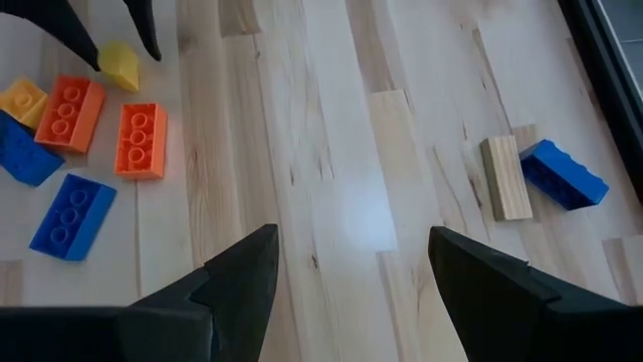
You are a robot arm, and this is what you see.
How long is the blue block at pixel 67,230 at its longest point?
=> 6.3 cm
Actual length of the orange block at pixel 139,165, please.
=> 6.7 cm
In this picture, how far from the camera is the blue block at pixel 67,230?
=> 25.6 cm
